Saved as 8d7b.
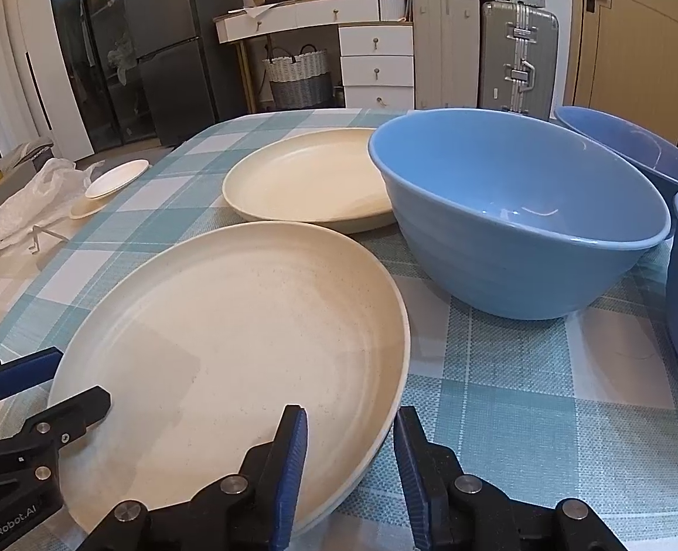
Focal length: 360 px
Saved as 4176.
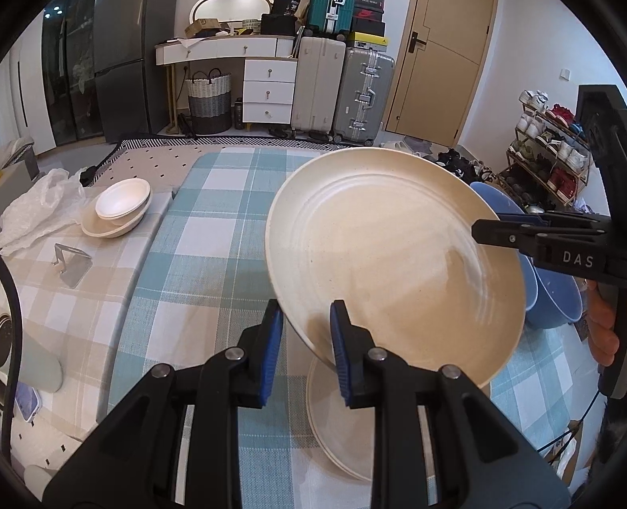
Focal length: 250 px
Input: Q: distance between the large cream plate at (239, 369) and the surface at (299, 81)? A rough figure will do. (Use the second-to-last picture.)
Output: My estimate is 223 centimeters.
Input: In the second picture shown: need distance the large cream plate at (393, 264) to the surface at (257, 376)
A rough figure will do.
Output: Just about 16 centimeters.
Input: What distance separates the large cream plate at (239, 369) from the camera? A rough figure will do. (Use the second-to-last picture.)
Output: I'd say 18 centimeters.
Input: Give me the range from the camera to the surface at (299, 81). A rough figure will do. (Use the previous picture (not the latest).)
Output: Approximately 200 centimeters.
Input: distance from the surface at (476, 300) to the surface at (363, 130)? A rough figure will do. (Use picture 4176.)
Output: Looks like 211 centimeters.
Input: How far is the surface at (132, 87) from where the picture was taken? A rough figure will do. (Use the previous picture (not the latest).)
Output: 223 centimeters.
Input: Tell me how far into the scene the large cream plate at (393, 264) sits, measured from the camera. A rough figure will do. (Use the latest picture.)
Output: Depth: 20 centimeters.
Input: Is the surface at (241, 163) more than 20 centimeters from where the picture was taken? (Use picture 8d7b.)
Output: yes
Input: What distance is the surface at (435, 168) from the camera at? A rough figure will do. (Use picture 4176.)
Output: 24 centimeters, roughly.
